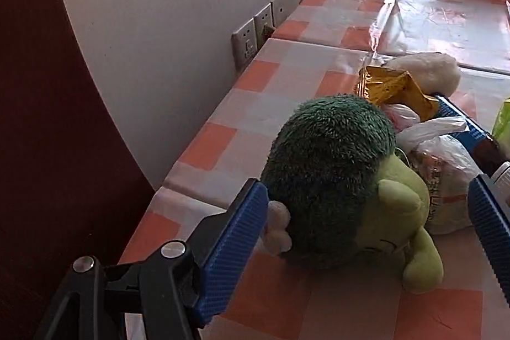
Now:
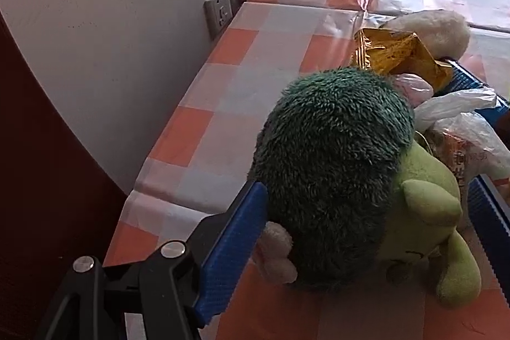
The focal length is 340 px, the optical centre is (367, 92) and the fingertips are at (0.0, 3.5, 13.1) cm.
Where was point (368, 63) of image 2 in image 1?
[367, 94]
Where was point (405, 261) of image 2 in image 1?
[381, 249]
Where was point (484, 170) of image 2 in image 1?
[457, 185]
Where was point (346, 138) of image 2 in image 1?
[336, 143]
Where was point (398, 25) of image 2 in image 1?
[395, 64]
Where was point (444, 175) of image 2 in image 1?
[414, 181]
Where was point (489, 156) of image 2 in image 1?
[460, 173]
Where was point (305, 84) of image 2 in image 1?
[310, 104]
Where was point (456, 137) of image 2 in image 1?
[434, 157]
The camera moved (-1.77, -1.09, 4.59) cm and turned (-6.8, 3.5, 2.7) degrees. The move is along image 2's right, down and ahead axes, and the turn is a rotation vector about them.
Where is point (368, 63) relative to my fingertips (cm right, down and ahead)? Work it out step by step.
In image 1: (367, 94)
Lens distortion: small
Corrected for the turn = (367, 94) rotated by (6.8, -3.5, -2.7) degrees = (345, 54)
Shift in x = 345 - 368 = -23 px
Pixels from centre = 345 - 367 = -22 px
Depth = (focal length * move right - pixels from centre * move ahead) / shift = (340 * (-1.77) - (-22) * 4.59) / (-23) = (-601.8 - (-100.98)) / (-23) = -500.82 / (-23) = 21.8 cm
Right of the camera = (x - centre x) * depth / focal length = (368 - 367) * 21.8 / 340 = 0.1 cm
Down from the camera = (y - centre y) * depth / focal length = (63 - 92) * 21.8 / 340 = -1.9 cm
Offset = (right, down, depth) - fingertips = (0.1, -1.9, 21.8) - (0.0, 3.5, 13.1) = (0.1, -5.4, 8.7) cm
Between the fingers? no
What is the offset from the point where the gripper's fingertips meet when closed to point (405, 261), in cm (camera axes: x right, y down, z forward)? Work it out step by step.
In image 1: (381, 249)
Lens distortion: large, but it mostly cancels out here
Corrected for the turn = (381, 249) rotated by (6.8, -3.5, -2.7) degrees = (366, 202)
Shift in y = 202 - 261 = -59 px
Pixels from centre = 202 - 92 = 110 px
Depth = (focal length * move down - pixels from centre * move ahead) / shift = (340 * (-1.09) - 110 * 4.59) / (-59) = (-370.6 - 504.9) / (-59) = -875.5 / (-59) = 14.8 cm
Right of the camera ≈ 1.8 cm
Down from the camera ≈ 8.1 cm
Offset = (right, down, depth) - fingertips = (1.8, 8.1, 14.8) - (0.0, 3.5, 13.1) = (1.8, 4.6, 1.7) cm
Between the fingers? no
